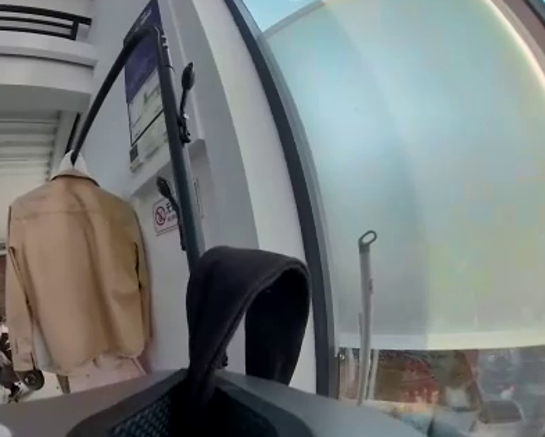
Taking 30 centimetres as the threshold, is the tan jacket at (79, 278) beyond it from the camera? Yes or no? Answer: Yes.
For this image, determine the depth of the rack at (174, 150). (Unit: centimetres) Leave out the unit. Answer: 25.7
What is the depth value of pixel (81, 254)? (Unit: centimetres) Leave out the unit. Answer: 52.9
How far does pixel (186, 79) lie from the point of view of this shot? (Unit: centimetres) Leave out the unit. Answer: 26.1
nearer the camera? pixel (24, 181) or pixel (99, 243) Answer: pixel (99, 243)
is the camera less than 130 centimetres away from pixel (318, 272)
Yes or no? Answer: Yes.
What depth does the camera see pixel (136, 78) at? (Unit: centimetres) Leave out the unit. Answer: 69.0
